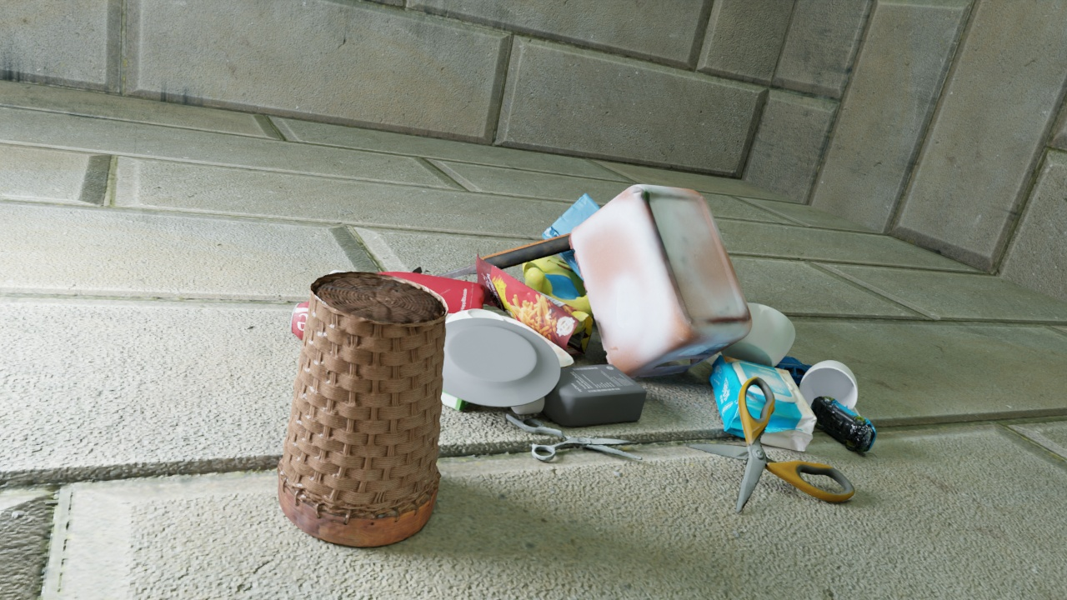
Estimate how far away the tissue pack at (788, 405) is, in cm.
108.6
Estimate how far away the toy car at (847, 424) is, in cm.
108.2
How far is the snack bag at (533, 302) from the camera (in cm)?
117.8
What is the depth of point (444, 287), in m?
1.14
